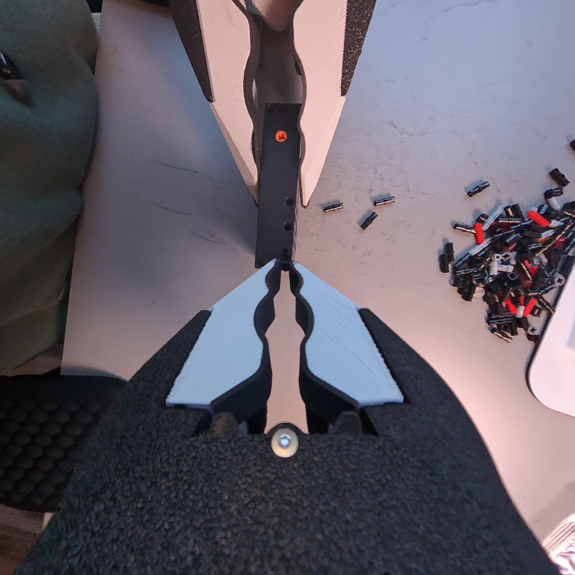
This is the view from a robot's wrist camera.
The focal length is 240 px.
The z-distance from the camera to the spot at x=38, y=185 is 17.9 centimeters.
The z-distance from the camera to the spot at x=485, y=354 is 20.7 centimeters.
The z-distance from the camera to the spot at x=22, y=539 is 109.6 centimeters.
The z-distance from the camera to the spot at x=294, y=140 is 15.3 centimeters.
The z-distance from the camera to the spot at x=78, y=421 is 21.6 centimeters.
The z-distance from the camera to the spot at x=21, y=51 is 15.9 centimeters.
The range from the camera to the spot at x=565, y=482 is 20.9 centimeters.
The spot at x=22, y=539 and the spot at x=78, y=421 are 168.7 centimeters apart.
